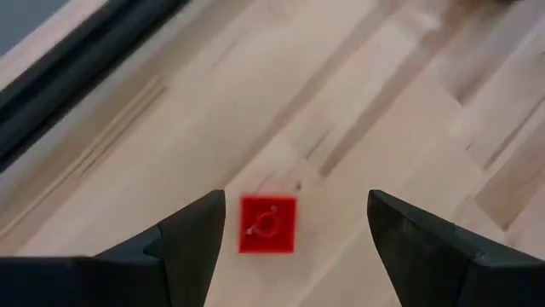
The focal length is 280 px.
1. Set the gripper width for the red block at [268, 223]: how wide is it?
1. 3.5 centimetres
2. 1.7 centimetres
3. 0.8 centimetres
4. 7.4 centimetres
1
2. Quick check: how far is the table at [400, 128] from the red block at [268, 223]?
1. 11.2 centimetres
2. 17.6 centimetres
1
